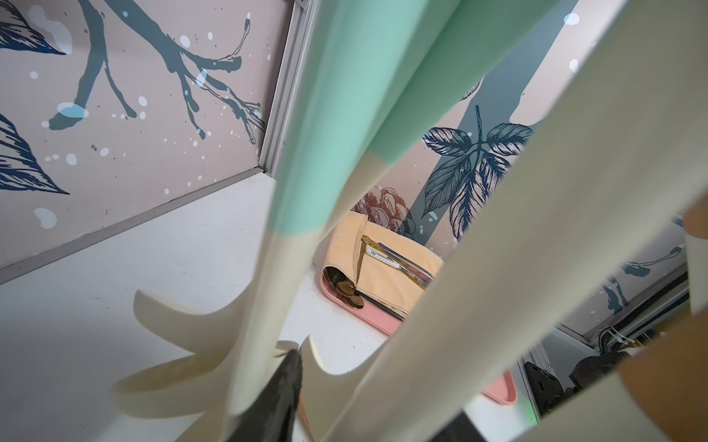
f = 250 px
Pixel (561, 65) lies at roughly 0.489 m from the camera.
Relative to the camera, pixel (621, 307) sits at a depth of 0.632 m.
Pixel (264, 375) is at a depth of 0.089 m.
